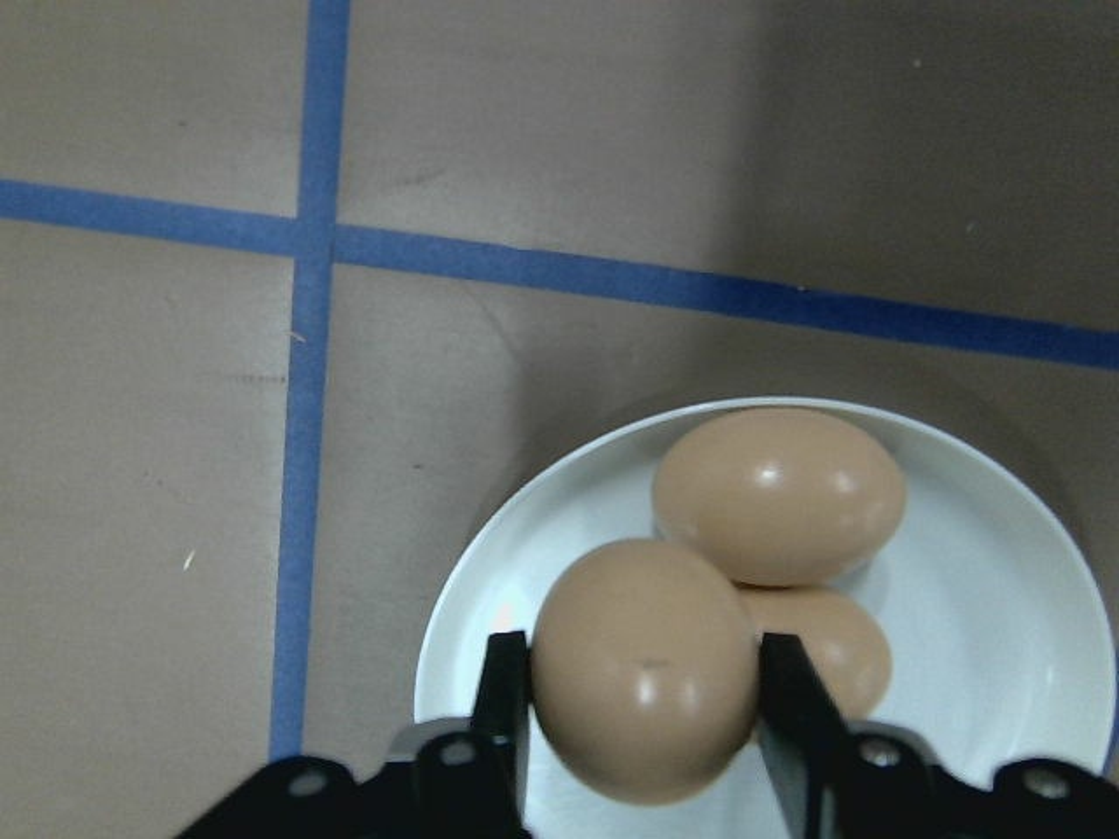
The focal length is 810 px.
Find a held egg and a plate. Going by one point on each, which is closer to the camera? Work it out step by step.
Held egg: pixel (646, 686), depth ~ 13.5 cm
Plate: pixel (1023, 614), depth ~ 21.3 cm
Depths: 13.5 < 21.3
Closer: held egg
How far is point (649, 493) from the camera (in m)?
0.212
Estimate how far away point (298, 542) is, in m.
0.227
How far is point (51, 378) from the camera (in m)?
0.218
